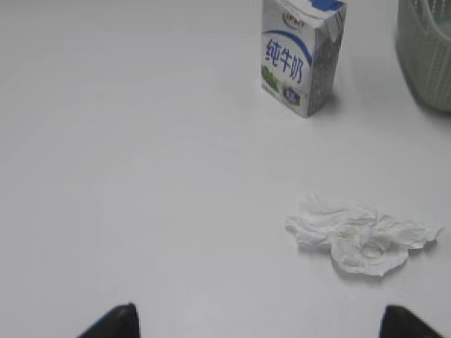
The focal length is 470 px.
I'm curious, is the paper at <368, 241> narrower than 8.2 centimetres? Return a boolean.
True
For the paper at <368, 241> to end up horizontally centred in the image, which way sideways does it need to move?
Left.
